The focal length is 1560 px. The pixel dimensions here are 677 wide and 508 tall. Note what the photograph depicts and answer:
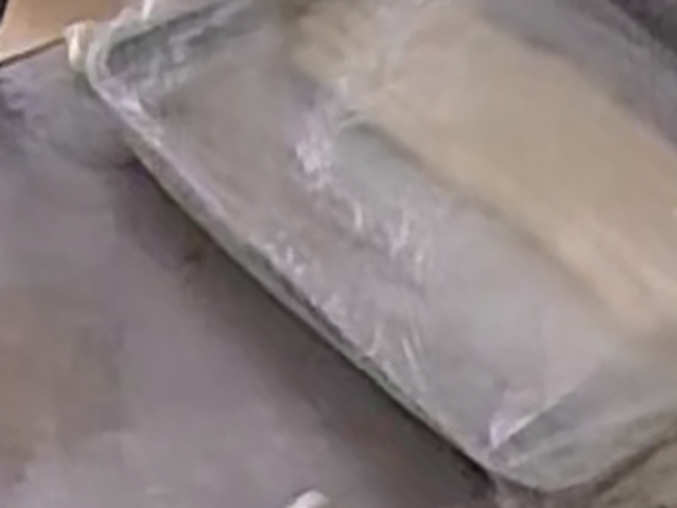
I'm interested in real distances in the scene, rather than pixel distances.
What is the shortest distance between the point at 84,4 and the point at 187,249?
0.756 feet

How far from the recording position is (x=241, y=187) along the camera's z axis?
0.861 metres

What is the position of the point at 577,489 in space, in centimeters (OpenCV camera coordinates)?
(10.9, 10.7, 72.9)

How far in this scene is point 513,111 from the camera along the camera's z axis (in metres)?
0.921

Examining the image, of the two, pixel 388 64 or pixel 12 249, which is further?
pixel 388 64

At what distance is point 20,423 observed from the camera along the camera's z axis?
2.519 ft

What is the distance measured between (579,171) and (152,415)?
0.295m

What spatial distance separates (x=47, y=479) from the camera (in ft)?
2.455

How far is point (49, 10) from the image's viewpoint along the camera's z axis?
983 mm

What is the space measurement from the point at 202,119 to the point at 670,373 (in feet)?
1.029

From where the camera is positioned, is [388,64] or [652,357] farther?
[388,64]

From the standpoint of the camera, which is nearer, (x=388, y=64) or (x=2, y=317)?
(x=2, y=317)

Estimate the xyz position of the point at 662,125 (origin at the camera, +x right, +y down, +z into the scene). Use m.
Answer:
(0.189, -0.076, 0.915)

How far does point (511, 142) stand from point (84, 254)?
0.843 ft

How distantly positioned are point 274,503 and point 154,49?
11.87 inches

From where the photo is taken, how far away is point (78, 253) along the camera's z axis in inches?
33.36

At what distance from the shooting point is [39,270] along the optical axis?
836 millimetres

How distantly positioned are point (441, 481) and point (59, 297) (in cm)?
22.5

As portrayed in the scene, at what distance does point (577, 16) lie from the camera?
0.954 meters

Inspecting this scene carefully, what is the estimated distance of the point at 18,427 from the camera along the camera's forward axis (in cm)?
76.6

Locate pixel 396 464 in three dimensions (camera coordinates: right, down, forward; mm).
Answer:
(28, 101, 762)
